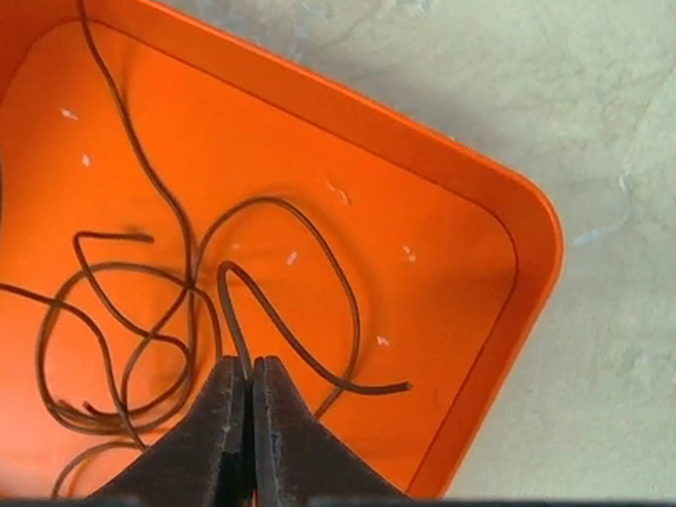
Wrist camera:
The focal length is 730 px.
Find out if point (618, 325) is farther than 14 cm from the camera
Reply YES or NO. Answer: YES
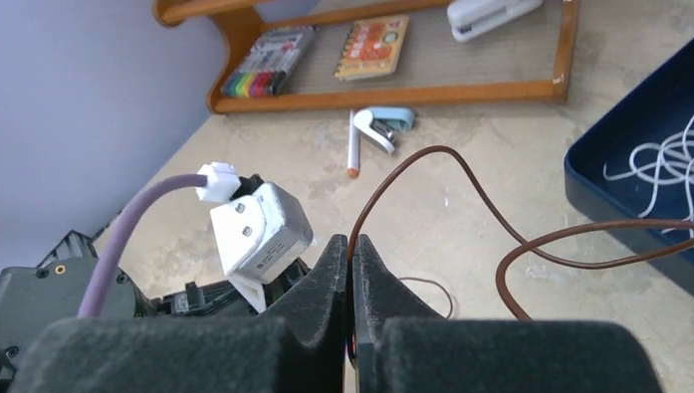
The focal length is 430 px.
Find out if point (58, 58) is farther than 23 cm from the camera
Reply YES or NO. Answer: YES
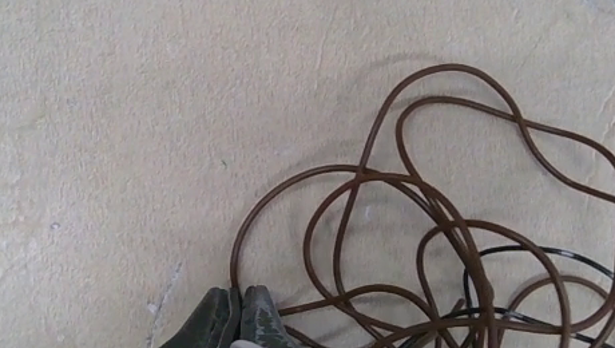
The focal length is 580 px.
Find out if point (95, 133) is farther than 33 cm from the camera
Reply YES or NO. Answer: NO
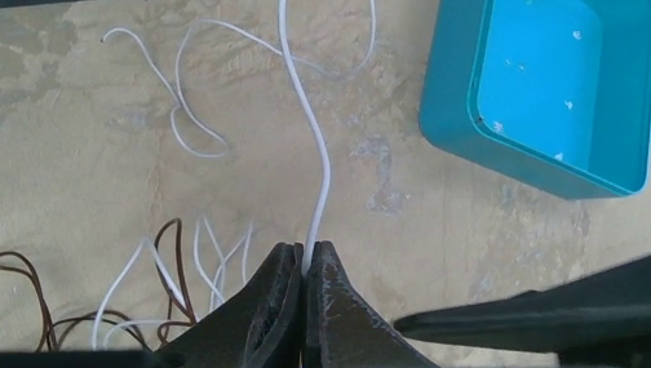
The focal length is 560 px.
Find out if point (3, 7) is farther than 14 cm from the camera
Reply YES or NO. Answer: YES
